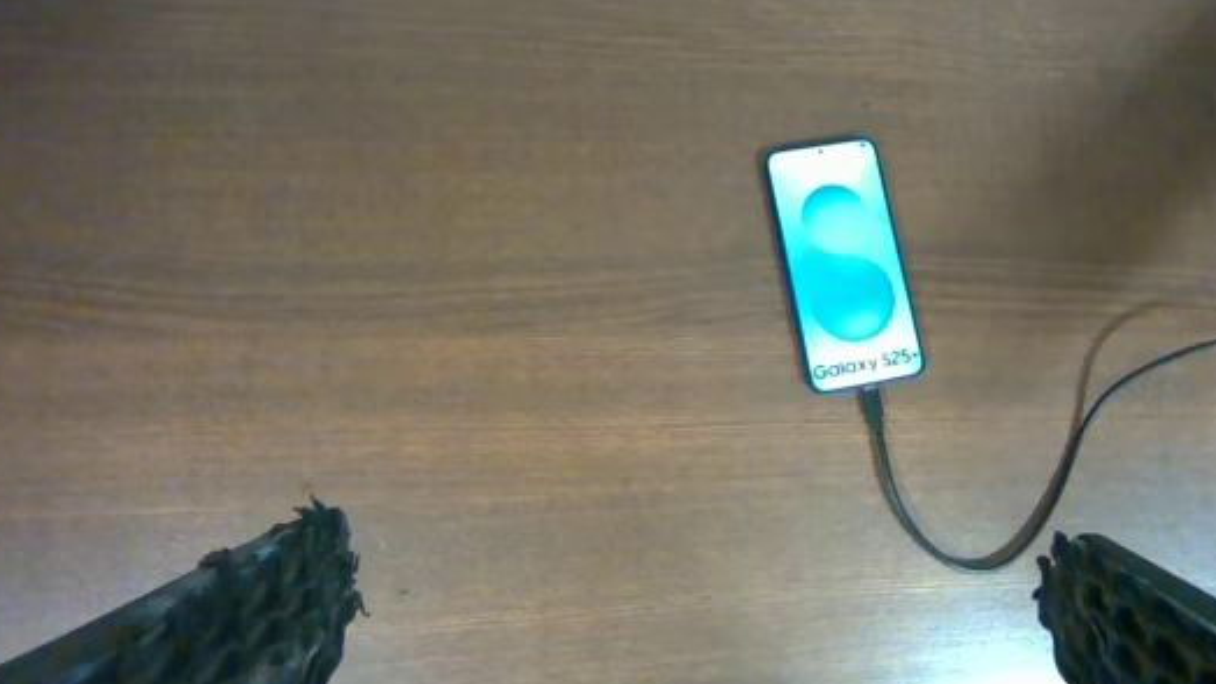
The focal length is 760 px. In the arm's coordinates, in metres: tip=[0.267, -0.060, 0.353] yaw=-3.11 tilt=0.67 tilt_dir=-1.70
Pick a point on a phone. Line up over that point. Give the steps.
Phone: at (833, 215)
Spot straight below the gripper: (635, 479)
Offset right in the image ~ 0.123 m
Offset up in the image ~ 0.167 m
Image right, in the arm's axes = (cos(yaw), sin(yaw)) = (cos(-3.11), sin(-3.11)) = (-1.000, -0.032)
Image up, in the arm's axes = (-sin(yaw), cos(yaw)) = (0.032, -1.000)
Move = offset right * image right + offset up * image up = 0.123 * (-1.000, -0.032) + 0.167 * (0.032, -1.000) = (-0.118, -0.171) m
Goal = tip + move = (0.267, -0.060) + (-0.118, -0.171) = (0.149, -0.231) m
Length of the move = sqrt((-0.118)**2 + (-0.171)**2) = 0.208 m
Lined up before moving (within 0.02 m)? 0.208 >= 0.02, so no
